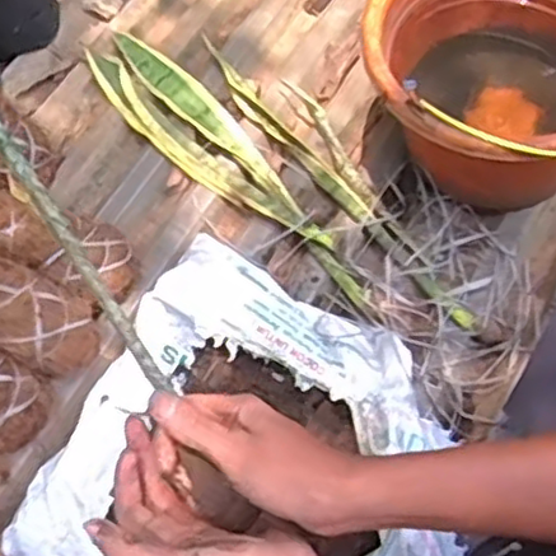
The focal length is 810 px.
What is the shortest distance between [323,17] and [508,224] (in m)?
0.374

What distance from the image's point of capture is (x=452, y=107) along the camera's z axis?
0.923 m

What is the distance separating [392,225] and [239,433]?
16.84 inches

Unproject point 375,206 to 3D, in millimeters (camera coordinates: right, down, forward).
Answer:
(107, -78, 871)

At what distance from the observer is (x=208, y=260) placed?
83.6 cm

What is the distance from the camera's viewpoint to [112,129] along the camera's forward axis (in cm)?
97.0

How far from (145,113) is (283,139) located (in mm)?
172

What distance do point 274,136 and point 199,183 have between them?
10.1cm

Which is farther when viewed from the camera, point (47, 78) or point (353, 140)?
point (47, 78)

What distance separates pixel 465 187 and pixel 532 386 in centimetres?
28.2

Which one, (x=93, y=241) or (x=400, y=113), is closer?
(x=400, y=113)

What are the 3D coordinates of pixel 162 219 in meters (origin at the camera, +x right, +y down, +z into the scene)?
(-0.130, -0.067, 0.924)

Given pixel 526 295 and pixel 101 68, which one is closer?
pixel 526 295

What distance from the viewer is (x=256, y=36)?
1.028m

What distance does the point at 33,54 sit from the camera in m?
1.060

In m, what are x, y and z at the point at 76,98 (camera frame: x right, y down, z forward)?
(-0.249, -0.224, 1.017)

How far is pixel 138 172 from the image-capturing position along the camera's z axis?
95.0 centimetres

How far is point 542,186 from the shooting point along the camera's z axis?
818 mm

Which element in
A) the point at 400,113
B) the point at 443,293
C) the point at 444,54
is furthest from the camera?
the point at 444,54

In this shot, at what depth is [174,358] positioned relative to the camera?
2.670 feet

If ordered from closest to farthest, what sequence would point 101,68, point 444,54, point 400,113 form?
1. point 400,113
2. point 444,54
3. point 101,68

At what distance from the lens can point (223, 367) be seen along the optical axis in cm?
80.8

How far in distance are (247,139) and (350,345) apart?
0.295m
